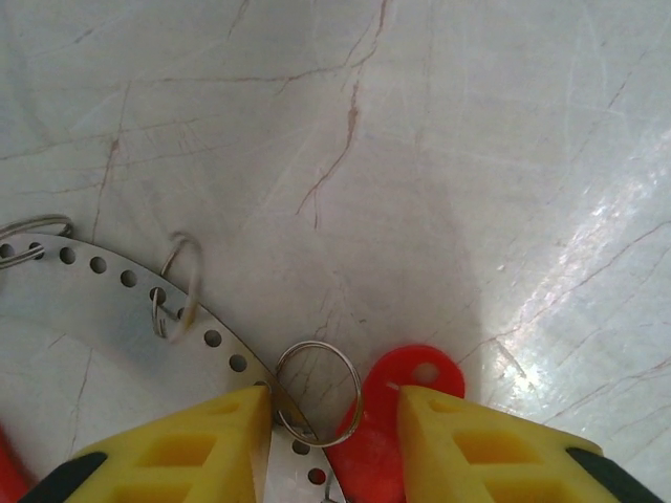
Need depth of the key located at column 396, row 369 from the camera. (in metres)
0.093

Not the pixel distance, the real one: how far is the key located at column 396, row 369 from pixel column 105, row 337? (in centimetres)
7.2

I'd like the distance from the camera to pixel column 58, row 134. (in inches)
3.7

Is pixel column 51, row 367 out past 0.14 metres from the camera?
No.

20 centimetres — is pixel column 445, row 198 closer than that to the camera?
Yes.

